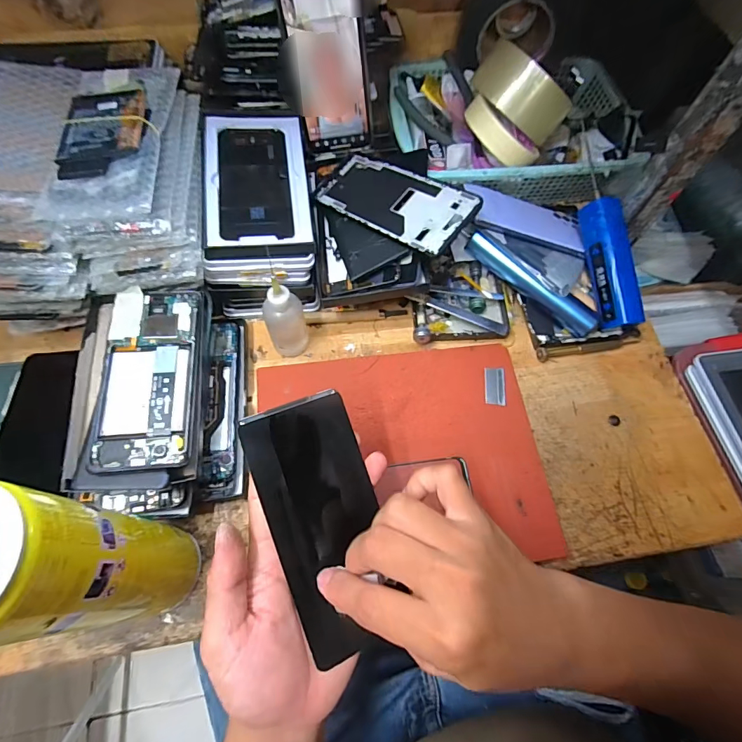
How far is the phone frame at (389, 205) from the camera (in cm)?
40.0
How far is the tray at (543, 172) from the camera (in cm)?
49.3
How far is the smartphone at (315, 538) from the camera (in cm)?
26.7
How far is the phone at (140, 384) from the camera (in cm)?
33.7
